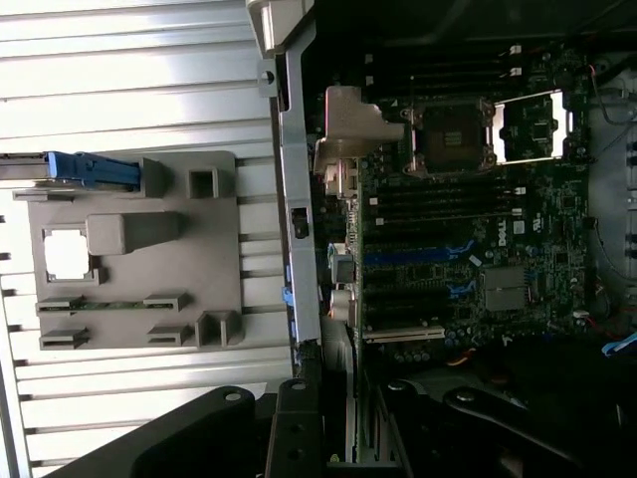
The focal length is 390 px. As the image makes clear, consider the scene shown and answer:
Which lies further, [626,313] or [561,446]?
[626,313]

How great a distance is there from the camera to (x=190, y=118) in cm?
40.7

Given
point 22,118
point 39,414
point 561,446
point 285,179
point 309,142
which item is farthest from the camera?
point 39,414

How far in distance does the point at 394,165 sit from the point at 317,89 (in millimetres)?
108

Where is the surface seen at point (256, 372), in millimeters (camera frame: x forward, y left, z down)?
(436, 68, 144)

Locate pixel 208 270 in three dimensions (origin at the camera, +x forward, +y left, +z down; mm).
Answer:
(419, 116, 28)

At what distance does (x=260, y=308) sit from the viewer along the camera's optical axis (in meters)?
0.429

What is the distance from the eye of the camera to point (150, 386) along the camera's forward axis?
436 mm

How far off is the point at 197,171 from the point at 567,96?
379 mm

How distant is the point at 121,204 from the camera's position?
409mm

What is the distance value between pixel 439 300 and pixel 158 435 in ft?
1.209

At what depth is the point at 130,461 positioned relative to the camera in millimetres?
73

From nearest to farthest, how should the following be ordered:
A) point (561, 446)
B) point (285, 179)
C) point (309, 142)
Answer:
1. point (561, 446)
2. point (285, 179)
3. point (309, 142)

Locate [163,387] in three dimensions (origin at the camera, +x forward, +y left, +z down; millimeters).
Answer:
(436, 172, 161)

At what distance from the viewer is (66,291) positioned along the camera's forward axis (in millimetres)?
412

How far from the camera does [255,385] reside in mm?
437

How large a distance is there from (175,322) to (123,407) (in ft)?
0.397

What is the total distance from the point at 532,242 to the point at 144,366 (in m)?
0.442

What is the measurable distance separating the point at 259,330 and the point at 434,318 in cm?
18.9

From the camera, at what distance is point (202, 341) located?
1.278 ft

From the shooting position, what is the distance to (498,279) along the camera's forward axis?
407mm

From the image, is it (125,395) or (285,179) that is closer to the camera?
(285,179)

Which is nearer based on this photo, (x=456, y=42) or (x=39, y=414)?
(x=456, y=42)
